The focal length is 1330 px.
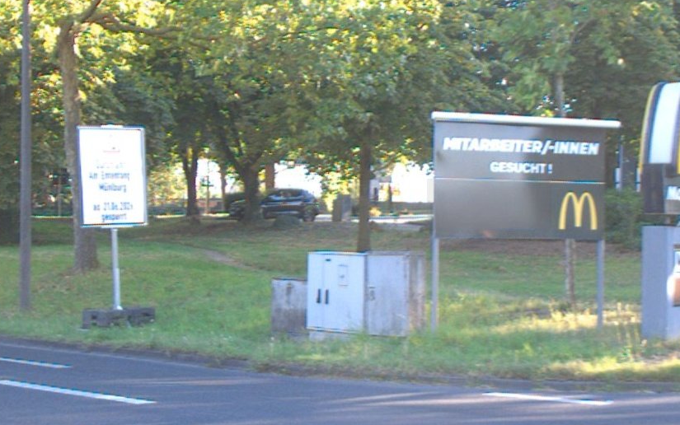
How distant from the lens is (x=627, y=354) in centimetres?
1623

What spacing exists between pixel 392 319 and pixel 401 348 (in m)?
1.21

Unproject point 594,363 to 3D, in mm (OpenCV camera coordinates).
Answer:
(2956, 1675, 15526)

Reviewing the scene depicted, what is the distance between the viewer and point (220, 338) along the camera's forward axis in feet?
62.4

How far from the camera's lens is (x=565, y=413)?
496 inches

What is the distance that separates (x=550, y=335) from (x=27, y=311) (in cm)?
1162

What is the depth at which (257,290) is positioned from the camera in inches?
990

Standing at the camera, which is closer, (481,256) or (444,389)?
(444,389)

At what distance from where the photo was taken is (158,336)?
19.8 meters

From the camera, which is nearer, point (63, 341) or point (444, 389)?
point (444, 389)

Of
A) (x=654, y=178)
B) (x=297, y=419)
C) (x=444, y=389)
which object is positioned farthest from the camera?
(x=654, y=178)

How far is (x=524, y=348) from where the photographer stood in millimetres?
16744

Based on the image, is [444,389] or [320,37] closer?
[444,389]

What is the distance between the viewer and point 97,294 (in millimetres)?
26992

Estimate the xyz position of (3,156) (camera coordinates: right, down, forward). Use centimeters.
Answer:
(-1069, -167, 4203)

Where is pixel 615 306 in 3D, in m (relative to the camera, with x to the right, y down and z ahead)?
(4.29, 1.40, 20.89)

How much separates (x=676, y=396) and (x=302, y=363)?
16.5 ft

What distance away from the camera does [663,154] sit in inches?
715

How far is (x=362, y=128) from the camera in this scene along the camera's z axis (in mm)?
32809

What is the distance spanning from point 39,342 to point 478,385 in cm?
863

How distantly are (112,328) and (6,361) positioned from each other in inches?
103

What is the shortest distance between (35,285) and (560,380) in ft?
52.3

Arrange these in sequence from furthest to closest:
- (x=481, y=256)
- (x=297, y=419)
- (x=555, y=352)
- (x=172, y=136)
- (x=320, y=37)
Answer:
(x=172, y=136)
(x=481, y=256)
(x=320, y=37)
(x=555, y=352)
(x=297, y=419)
